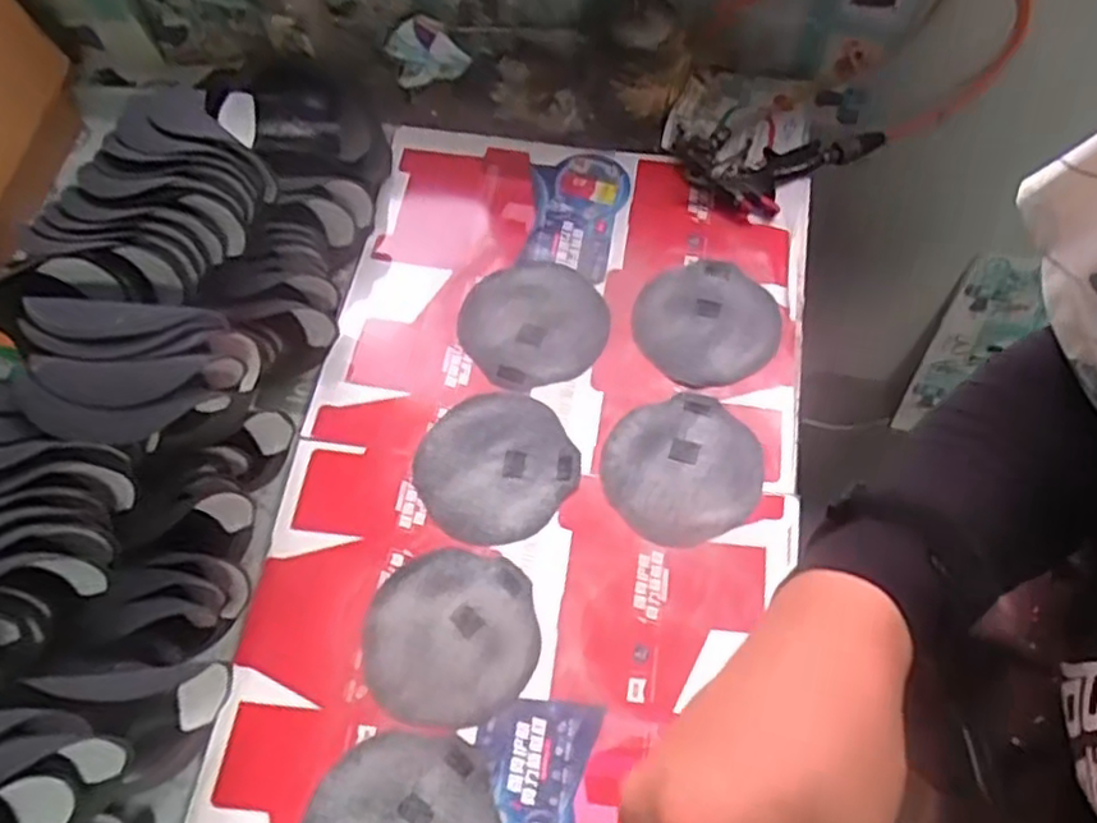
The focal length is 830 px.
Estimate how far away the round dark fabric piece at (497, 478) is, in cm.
77.9
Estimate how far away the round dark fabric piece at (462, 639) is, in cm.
71.0
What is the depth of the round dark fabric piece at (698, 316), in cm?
85.5
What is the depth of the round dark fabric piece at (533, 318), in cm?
84.9
